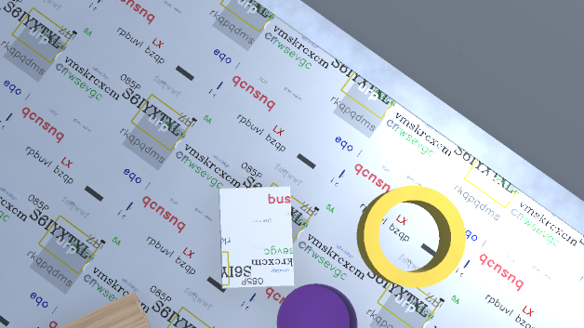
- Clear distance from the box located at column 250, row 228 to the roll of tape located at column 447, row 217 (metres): 0.07 meters
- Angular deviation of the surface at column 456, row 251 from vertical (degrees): 90°
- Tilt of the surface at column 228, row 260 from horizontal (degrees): 0°
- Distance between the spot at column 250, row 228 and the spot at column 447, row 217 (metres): 0.21 meters
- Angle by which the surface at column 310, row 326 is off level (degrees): 0°
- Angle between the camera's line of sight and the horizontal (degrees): 83°
